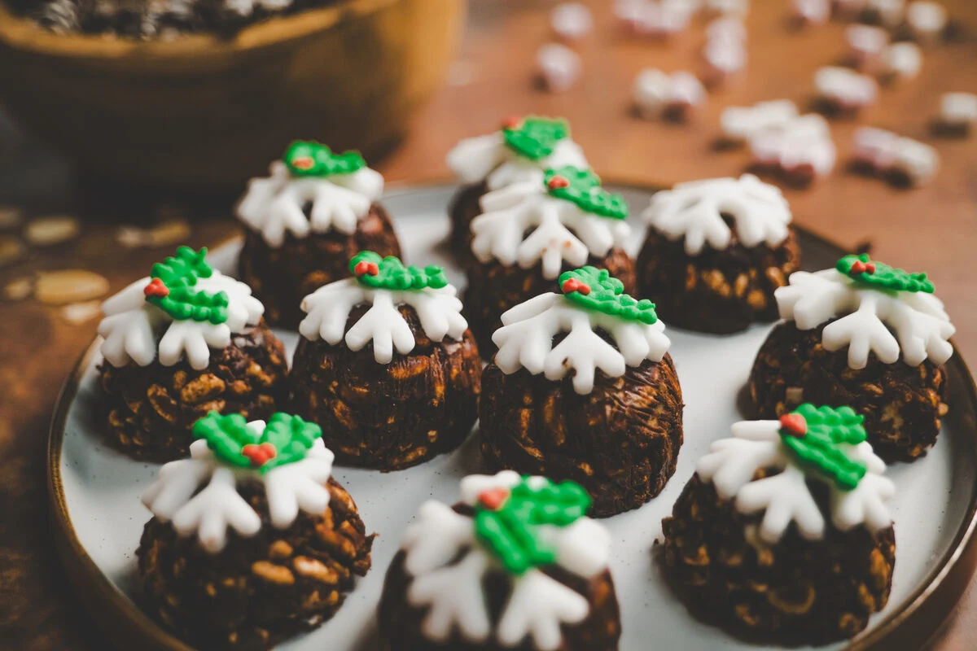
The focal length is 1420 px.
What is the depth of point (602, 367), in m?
0.300
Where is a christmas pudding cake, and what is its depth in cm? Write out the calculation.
Pixel: (584, 393)
Edges: (561, 277), (621, 510)
Apparent size = √((621 − 561)² + (510 − 277)²) = 241 px
Actual size ≈ 5.2 cm
Distance from the camera = focal length × actual size ÷ apparent size = 1420 × 5.2 ÷ 241 = 30.6 cm
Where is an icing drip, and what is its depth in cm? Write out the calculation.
Pixel: (711, 207)
Edges: (643, 215), (790, 213)
Apparent size = √((790 − 643)² + (215 − 213)²) = 147 px
Actual size ≈ 3.7 cm
Distance from the camera = focal length × actual size ÷ apparent size = 1420 × 3.7 ÷ 147 = 35.7 cm
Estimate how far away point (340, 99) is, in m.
0.429
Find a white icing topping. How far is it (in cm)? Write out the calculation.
Pixel: (791, 483)
Edges: (699, 460), (891, 517)
Apparent size = √((891 − 699)² + (517 − 460)²) = 200 px
Actual size ≈ 3.9 cm
Distance from the camera = focal length × actual size ÷ apparent size = 1420 × 3.9 ÷ 200 = 27.7 cm
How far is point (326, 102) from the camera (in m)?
0.426
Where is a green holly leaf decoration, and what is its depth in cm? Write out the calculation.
Pixel: (254, 444)
Edges: (194, 435), (313, 442)
Apparent size = √((313 − 194)² + (442 − 435)²) = 119 px
Actual size ≈ 2.4 cm
Distance from the camera = focal length × actual size ÷ apparent size = 1420 × 2.4 ÷ 119 = 28.6 cm
